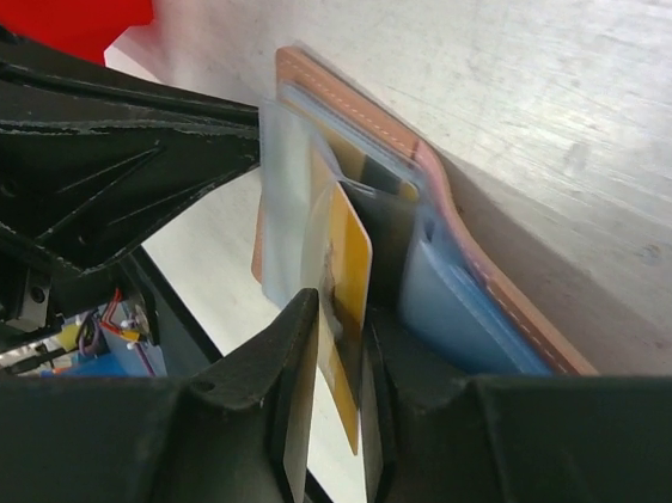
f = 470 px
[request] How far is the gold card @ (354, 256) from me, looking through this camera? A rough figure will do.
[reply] 0.12 m
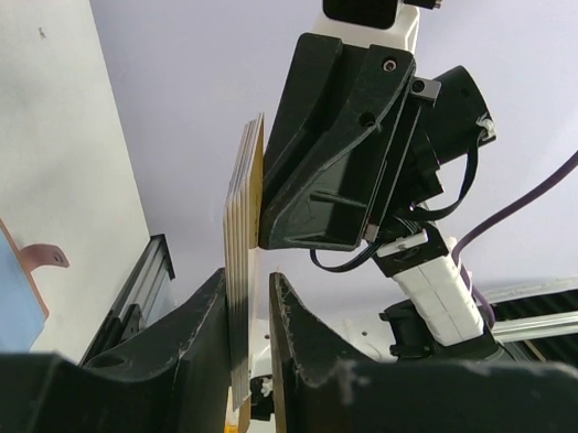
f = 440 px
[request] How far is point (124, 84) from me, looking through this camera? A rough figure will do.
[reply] 0.67 m
